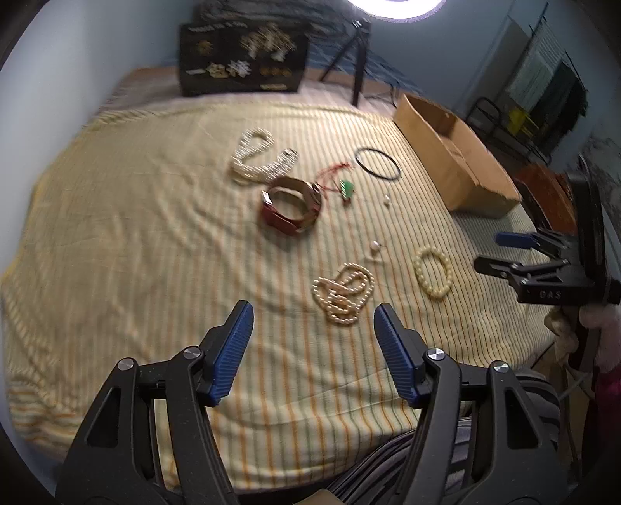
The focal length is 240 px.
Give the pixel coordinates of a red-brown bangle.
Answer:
(292, 206)

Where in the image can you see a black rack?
(505, 121)

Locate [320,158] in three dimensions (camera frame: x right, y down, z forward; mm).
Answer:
(12, -112, 296)

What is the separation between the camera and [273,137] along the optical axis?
0.300m

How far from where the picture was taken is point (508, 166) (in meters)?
1.512

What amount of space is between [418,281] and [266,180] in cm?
19.6

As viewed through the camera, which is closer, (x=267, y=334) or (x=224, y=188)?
(x=267, y=334)

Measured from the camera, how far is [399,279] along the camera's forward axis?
0.228 metres

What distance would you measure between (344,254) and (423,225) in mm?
122

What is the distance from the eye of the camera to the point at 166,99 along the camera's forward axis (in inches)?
12.41

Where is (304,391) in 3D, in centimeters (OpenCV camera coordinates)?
(-0.5, 11.0, 15.7)

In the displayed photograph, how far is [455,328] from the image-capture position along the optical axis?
0.696 ft

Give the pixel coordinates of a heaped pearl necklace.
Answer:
(344, 292)

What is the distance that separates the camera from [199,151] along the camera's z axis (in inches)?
10.04

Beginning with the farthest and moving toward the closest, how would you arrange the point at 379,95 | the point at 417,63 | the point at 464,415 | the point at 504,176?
the point at 417,63
the point at 379,95
the point at 504,176
the point at 464,415

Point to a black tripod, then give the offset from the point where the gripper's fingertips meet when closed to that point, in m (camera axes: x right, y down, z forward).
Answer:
(359,51), offset (0.099, -0.428, 0.229)

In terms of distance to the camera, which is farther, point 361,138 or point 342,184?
point 361,138

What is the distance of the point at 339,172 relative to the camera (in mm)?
287

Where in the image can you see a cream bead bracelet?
(433, 273)

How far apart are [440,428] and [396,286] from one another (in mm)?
188

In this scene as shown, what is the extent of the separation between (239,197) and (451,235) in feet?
0.874

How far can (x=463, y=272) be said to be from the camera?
0.254m

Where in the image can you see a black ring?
[377,163]
